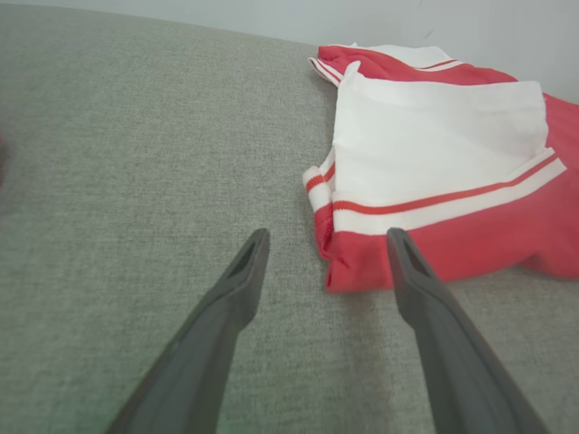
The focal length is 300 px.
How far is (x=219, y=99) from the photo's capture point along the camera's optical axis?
0.611 feet

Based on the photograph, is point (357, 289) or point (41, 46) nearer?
point (357, 289)

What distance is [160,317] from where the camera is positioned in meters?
0.105

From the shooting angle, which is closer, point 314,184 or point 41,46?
point 314,184

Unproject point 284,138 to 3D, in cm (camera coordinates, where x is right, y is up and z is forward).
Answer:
(-0.3, 4.4, 16.8)

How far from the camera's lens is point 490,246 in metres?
0.125

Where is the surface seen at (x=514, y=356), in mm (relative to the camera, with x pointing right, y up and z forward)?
(91, -57, 109)

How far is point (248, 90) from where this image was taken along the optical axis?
0.198 m

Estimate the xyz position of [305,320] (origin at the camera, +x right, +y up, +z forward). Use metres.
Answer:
(0.006, -0.038, 0.108)

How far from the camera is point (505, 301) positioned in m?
0.122

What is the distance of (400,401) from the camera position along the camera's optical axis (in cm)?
9.7

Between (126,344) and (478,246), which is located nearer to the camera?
(126,344)

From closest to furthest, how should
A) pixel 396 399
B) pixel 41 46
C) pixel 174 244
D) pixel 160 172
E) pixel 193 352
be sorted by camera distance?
pixel 193 352
pixel 396 399
pixel 174 244
pixel 160 172
pixel 41 46

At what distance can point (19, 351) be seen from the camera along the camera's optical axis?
95 millimetres

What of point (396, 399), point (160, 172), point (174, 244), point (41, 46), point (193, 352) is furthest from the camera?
point (41, 46)

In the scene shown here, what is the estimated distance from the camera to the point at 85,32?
0.761 feet

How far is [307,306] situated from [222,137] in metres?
0.102

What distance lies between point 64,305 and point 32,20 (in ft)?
0.847

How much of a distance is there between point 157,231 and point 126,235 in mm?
11

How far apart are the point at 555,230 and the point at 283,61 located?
224 millimetres

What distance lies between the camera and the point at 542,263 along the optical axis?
5.10 inches

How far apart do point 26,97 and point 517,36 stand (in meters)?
0.637

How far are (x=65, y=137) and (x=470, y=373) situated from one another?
18.7cm
